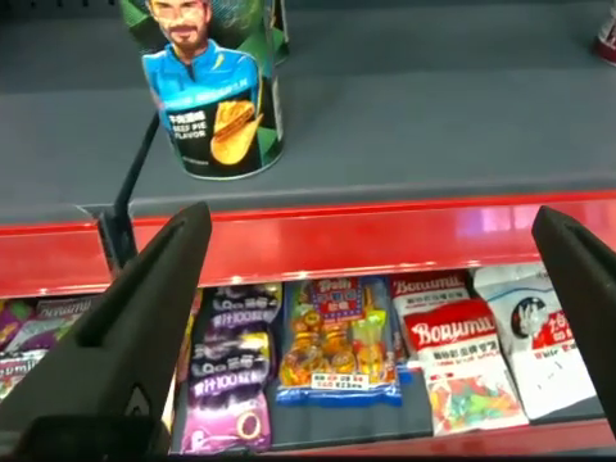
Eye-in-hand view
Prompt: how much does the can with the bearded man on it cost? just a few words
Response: can't tell from the photo

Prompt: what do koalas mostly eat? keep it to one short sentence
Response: koalas mostly eat eucalyptus leaves.

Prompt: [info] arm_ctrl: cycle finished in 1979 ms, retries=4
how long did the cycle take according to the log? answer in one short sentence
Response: the cycle took 1979 ms.

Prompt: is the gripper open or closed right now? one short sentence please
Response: the gripper is open.

Prompt: So which is further, the snack bags at (357, 359) or the spot at (587, 184)?
Response: The snack bags at (357, 359).

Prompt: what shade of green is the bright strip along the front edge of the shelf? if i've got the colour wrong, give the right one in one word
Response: red

